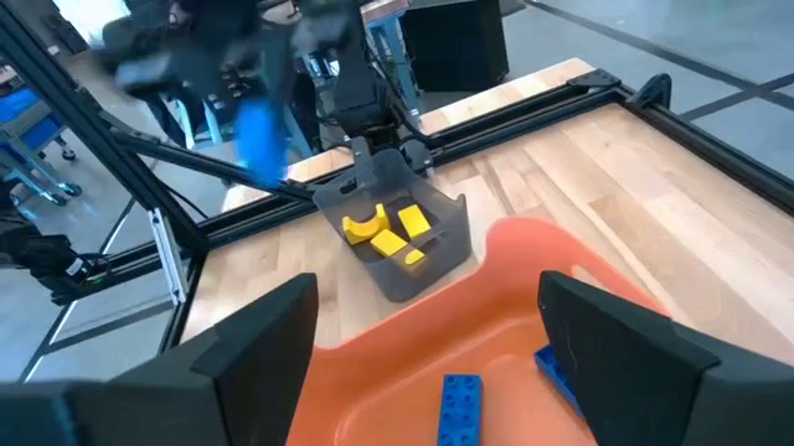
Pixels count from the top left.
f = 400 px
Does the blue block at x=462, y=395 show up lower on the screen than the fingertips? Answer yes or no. Yes
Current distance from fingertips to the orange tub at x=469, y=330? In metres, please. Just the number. 0.306
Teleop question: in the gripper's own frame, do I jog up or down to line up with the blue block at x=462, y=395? down
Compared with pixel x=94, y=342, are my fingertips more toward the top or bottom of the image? Top
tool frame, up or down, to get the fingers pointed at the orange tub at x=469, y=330 down
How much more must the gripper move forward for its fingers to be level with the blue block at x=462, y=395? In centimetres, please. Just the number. 17.7
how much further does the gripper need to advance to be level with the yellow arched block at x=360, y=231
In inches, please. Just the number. 16.3
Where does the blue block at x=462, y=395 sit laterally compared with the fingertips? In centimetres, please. right by 4.7
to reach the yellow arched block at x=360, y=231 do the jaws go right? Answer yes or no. No
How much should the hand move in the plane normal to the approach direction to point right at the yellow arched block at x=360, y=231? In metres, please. left by 0.061 / down by 0.153
